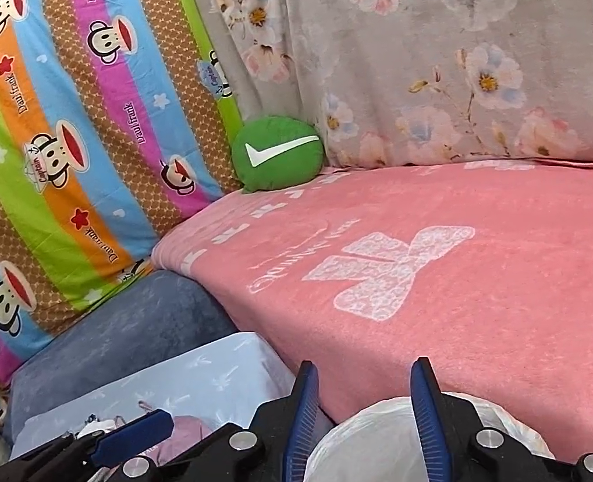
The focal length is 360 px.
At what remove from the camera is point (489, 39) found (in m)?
0.67

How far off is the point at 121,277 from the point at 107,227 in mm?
184

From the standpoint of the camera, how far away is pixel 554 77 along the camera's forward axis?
597 millimetres

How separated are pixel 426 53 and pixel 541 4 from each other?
342 millimetres

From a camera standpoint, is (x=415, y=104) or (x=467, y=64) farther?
(x=415, y=104)

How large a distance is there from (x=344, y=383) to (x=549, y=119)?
2.433ft

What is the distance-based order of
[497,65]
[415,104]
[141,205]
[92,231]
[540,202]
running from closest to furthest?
[540,202] < [497,65] < [415,104] < [92,231] < [141,205]

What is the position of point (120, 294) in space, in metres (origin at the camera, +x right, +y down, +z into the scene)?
(-0.617, 0.162, 1.140)

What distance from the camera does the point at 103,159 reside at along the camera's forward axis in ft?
3.43

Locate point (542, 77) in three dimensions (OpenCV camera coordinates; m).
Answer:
(0.528, -0.398, 0.619)

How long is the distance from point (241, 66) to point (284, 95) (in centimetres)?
21.5

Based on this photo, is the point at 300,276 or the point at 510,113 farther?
the point at 510,113

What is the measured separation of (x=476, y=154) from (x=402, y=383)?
2.455ft

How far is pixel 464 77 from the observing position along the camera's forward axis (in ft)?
2.55

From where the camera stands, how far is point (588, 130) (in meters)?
0.59

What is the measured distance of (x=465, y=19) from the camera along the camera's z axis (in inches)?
26.80

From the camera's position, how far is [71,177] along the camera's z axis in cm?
97.7

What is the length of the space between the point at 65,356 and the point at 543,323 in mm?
1115

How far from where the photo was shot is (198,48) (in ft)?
3.98

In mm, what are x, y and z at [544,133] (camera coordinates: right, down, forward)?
(577, -284, 692)

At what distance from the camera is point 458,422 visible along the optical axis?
0.254ft

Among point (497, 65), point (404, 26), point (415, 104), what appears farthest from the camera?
point (415, 104)

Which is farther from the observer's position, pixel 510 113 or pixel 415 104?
pixel 415 104
